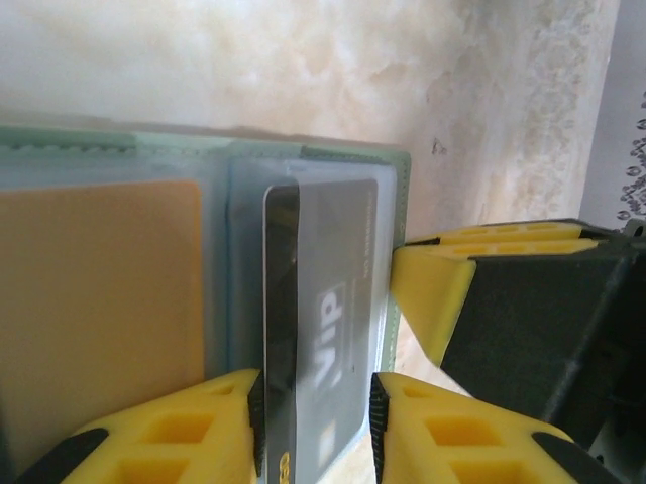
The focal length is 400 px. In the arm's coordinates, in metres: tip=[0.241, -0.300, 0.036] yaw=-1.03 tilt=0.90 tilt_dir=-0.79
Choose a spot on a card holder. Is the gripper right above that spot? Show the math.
Card holder: at (399, 202)
Where the gripper would land: (294, 377)
Error right in the picture ≈ 0.069 m
Error up in the picture ≈ 0.035 m
Picture right, in the arm's axes = (cos(yaw), sin(yaw)) = (cos(-1.03), sin(-1.03)) = (0.515, -0.857)
Picture up, in the arm's axes = (-sin(yaw), cos(yaw)) = (0.857, 0.515)
Move = error right × picture right + error up × picture up = 0.069 × (0.515, -0.857) + 0.035 × (0.857, 0.515) = (0.066, -0.041) m
Target = tip + move = (0.241, -0.300) + (0.066, -0.041) = (0.307, -0.341) m
Length of the move = √(0.066² + (-0.041)²) = 0.078 m
Lined up (within 0.02 m)? 0.078 ≥ 0.02, so no
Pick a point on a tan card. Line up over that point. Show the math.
Tan card: at (100, 303)
Where the gripper would land: (294, 377)
Error right in the picture ≈ -0.041 m
Error up in the picture ≈ 0.031 m
Picture right, in the arm's axes = (cos(yaw), sin(yaw)) = (cos(-1.03), sin(-1.03)) = (0.515, -0.857)
Picture up, in the arm's axes = (-sin(yaw), cos(yaw)) = (0.857, 0.515)
Move = error right × picture right + error up × picture up = -0.041 × (0.515, -0.857) + 0.031 × (0.857, 0.515) = (0.005, 0.051) m
Target = tip + move = (0.241, -0.300) + (0.005, 0.051) = (0.246, -0.249) m
Length of the move = √(0.005² + 0.051²) = 0.051 m
Lined up to begin with (within 0.02 m)? 0.051 ≥ 0.02, so no
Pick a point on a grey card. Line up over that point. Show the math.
Grey card: at (338, 303)
Where the gripper would land: (294, 377)
Error right in the picture ≈ 0.020 m
Error up in the picture ≈ 0.012 m
Picture right, in the arm's axes = (cos(yaw), sin(yaw)) = (cos(-1.03), sin(-1.03)) = (0.515, -0.857)
Picture up, in the arm's axes = (-sin(yaw), cos(yaw)) = (0.857, 0.515)
Move = error right × picture right + error up × picture up = 0.020 × (0.515, -0.857) + 0.012 × (0.857, 0.515) = (0.021, -0.011) m
Target = tip + move = (0.241, -0.300) + (0.021, -0.011) = (0.262, -0.311) m
Length of the move = √(0.021² + (-0.011)²) = 0.024 m
Lined up to begin with (within 0.02 m)? 0.024 ≥ 0.02, so no
